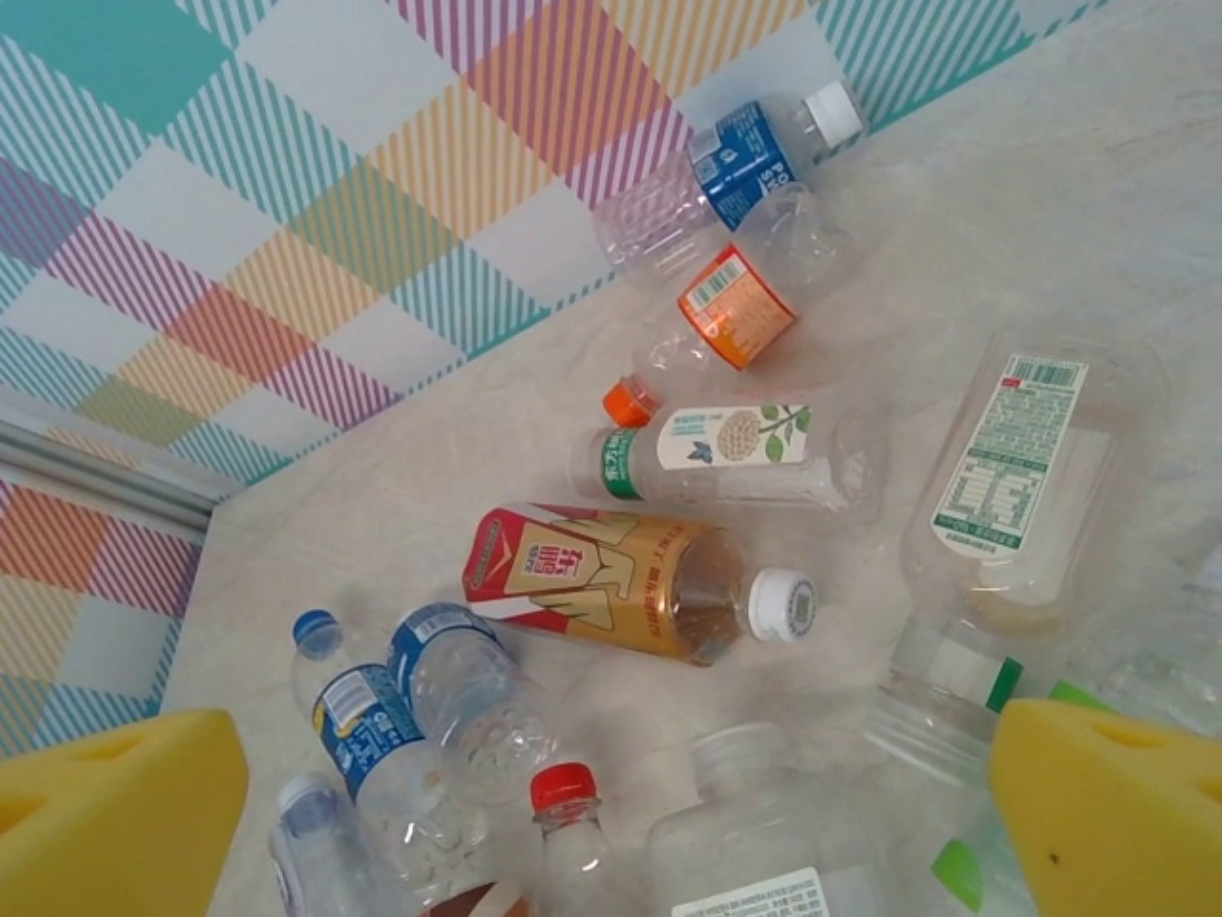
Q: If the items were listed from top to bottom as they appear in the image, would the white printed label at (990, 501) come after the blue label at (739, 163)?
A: yes
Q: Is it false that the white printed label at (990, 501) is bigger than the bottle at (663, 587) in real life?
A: yes
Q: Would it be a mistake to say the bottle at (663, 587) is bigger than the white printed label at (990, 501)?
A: no
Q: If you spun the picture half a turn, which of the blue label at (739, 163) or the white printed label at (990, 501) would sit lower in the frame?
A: the blue label
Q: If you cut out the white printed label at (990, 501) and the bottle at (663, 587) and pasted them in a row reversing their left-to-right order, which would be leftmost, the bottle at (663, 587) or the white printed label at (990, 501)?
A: the white printed label
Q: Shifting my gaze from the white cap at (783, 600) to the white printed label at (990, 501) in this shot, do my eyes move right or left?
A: right
